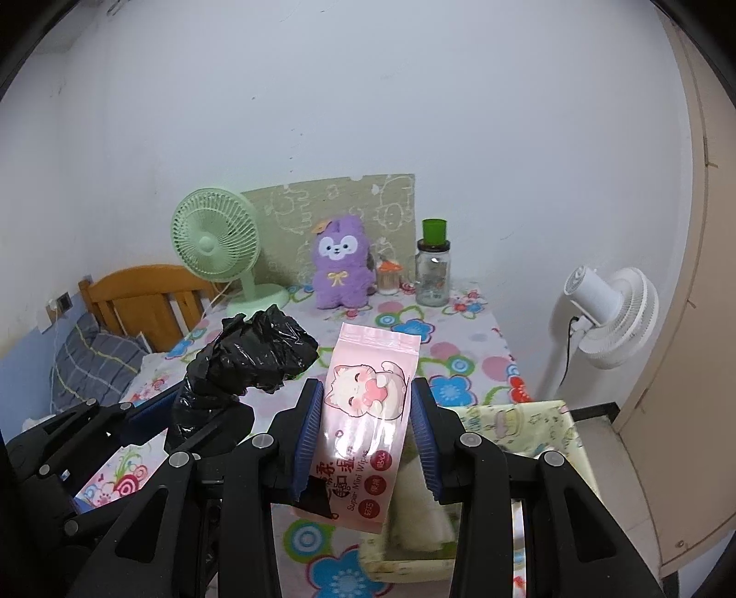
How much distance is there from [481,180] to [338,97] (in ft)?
1.314

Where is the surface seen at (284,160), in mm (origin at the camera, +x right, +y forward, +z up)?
(-206, 616, 390)

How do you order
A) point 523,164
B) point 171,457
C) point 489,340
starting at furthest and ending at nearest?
point 523,164 > point 489,340 > point 171,457

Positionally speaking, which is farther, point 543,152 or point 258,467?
point 543,152

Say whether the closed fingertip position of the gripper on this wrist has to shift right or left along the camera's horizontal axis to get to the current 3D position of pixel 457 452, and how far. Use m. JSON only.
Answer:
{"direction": "right", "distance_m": 0.026}

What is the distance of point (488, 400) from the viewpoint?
372 millimetres

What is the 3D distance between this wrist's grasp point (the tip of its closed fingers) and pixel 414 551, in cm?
20.5

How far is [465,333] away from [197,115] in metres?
0.895

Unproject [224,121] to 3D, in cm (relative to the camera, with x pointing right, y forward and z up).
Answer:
(-37.8, 55.7, 52.0)

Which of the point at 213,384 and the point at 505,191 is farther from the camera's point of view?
the point at 505,191

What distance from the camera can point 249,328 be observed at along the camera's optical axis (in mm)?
133

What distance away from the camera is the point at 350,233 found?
0.646 m

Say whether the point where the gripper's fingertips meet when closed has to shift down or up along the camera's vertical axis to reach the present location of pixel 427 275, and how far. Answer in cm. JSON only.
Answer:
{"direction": "up", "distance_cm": 12.1}

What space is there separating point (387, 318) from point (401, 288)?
14.6 cm

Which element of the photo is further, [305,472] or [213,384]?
[213,384]

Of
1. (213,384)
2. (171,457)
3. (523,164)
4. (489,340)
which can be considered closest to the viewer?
(171,457)

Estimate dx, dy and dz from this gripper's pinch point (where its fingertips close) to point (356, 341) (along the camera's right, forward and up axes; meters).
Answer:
(-0.006, 0.002, 0.024)

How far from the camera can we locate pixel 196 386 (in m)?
0.106

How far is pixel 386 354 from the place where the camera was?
126 millimetres

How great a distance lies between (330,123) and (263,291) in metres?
0.464

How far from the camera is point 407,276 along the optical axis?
745 mm

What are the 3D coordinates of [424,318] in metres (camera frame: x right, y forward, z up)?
(0.123, 0.582, -0.007)

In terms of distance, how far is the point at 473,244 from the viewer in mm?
679

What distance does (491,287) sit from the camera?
0.729 meters

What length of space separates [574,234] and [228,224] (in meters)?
0.864

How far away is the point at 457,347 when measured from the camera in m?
0.489

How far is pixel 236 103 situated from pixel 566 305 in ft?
3.653
